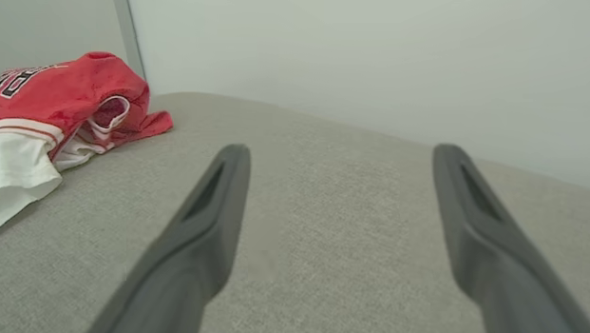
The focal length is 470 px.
which one closer to camera, the point at (x=115, y=182) or the point at (x=109, y=323)?
=> the point at (x=109, y=323)
Going by depth from the camera, is the garment at (x=44, y=126) the nearer one relative to the point at (x=170, y=47)? Reply YES or NO.
=> YES
What's the camera depth reading for the point at (x=97, y=63)? Give it in cm.
=> 49.3 cm
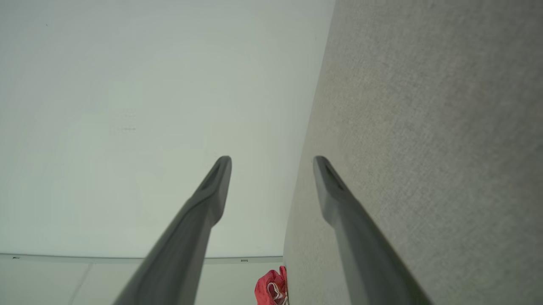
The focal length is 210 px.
which one closer to camera, the small red scrap at (x=272, y=287) or the point at (x=457, y=128)?
=> the point at (x=457, y=128)
Going by depth from the camera, is the point at (x=458, y=243) the nearer one relative to the point at (x=416, y=217)? Reply YES or NO.
=> YES
What's the camera depth reading for the point at (x=176, y=205)? Give it in cm.
=> 81.0 cm
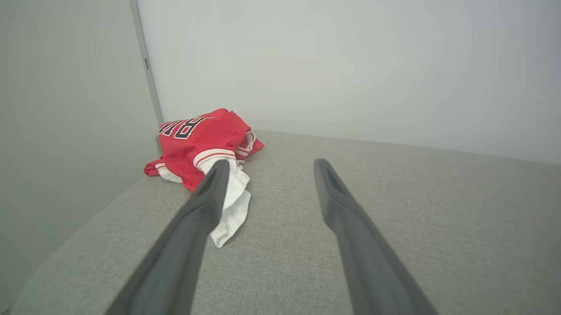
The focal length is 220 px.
which one closer to camera, the point at (x=43, y=206) or the garment at (x=197, y=144)?
=> the garment at (x=197, y=144)
Going by depth from the camera, is the point at (x=87, y=165) the nearer one relative to the point at (x=140, y=133)? Reply YES or NO.
=> YES
What's the camera depth reading for the point at (x=406, y=197)? Give it in cm.
=> 31.1 cm
